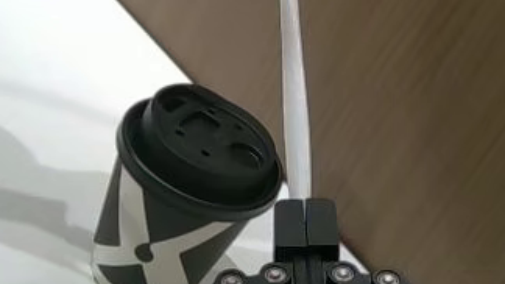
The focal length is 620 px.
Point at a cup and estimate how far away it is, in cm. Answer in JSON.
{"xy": [197, 170], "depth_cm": 28.8}
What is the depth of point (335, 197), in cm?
48.0
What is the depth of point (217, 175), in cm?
29.0
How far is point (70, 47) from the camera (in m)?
0.535
